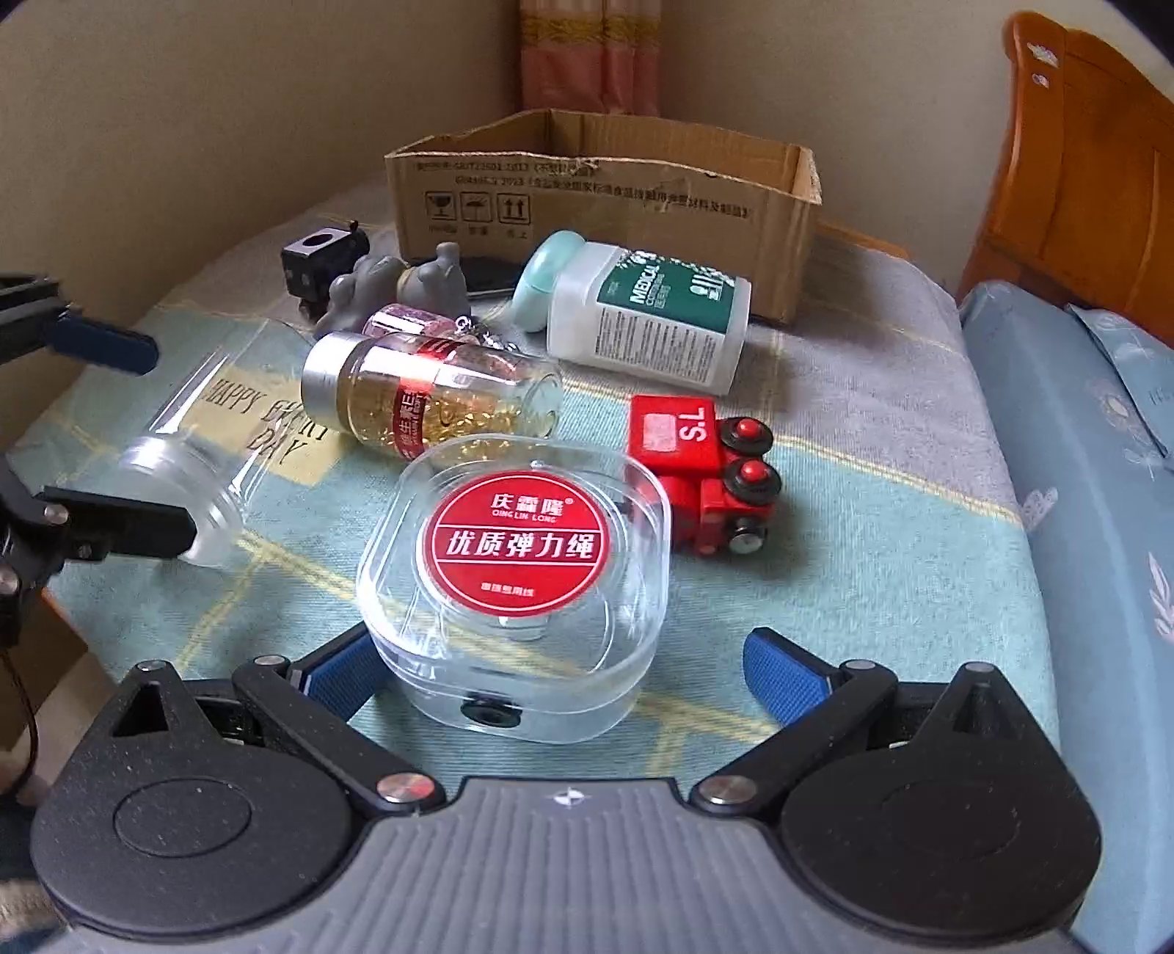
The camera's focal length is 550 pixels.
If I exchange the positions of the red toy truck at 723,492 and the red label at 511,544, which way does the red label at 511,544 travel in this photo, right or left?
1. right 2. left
1. right
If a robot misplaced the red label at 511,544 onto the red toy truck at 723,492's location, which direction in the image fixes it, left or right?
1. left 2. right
1. left
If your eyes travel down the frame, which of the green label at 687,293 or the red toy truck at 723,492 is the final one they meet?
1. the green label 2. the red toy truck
2. the red toy truck
